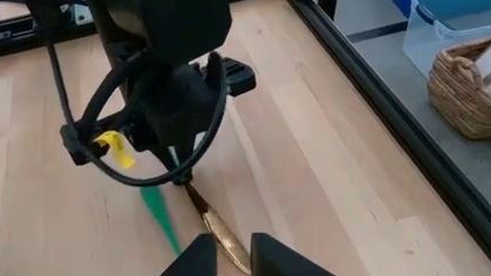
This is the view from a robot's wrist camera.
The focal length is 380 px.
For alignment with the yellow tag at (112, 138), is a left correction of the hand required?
Yes
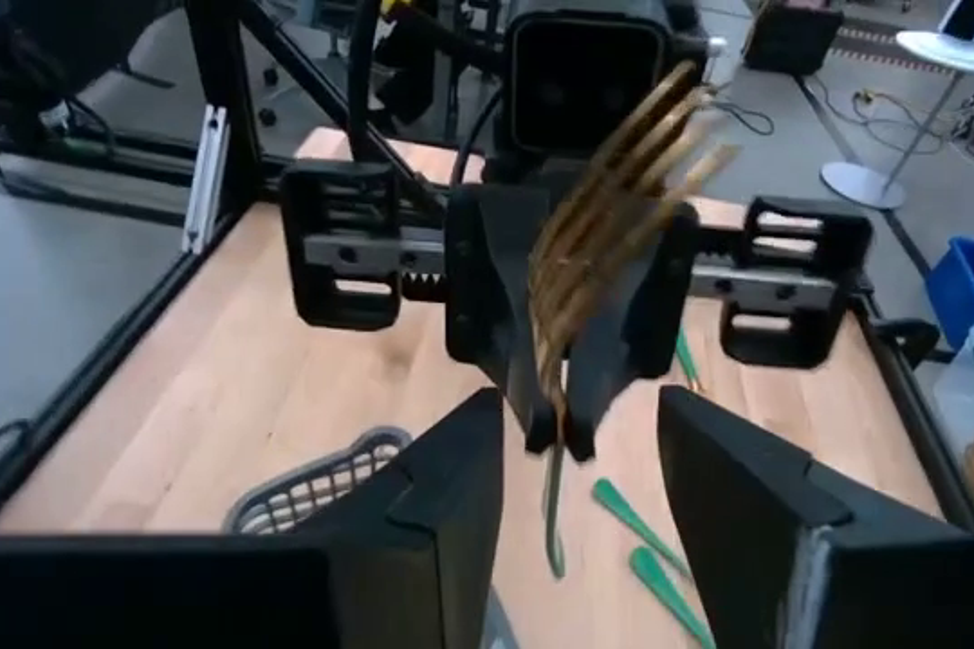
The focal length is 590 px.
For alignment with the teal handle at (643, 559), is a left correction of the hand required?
No
